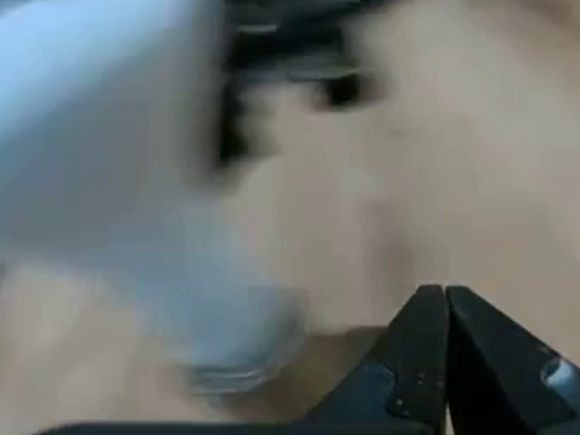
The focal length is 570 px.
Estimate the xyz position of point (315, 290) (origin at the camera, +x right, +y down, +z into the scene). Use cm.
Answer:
(1.4, 3.5, 27.5)

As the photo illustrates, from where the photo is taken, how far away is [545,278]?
211 mm

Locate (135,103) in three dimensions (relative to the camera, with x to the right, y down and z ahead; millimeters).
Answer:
(-29, -22, 115)

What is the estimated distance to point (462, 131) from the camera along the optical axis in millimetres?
300

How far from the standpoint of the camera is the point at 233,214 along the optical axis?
369mm

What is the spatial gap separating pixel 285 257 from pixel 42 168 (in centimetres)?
20.0

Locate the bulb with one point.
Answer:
(74, 133)

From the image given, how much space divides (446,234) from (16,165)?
0.191m

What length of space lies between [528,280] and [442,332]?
156mm

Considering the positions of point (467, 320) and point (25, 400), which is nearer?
point (467, 320)

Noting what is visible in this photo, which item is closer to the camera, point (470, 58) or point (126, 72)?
point (126, 72)

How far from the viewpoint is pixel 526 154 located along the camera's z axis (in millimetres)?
261

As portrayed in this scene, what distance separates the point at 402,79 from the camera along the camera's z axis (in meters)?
0.374

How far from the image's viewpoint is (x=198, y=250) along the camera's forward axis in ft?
0.488

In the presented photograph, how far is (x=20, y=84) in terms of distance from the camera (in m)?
0.106

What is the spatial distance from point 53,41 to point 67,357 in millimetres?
287

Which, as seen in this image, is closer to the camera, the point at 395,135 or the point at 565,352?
the point at 565,352

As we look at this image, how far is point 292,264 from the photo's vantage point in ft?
0.981
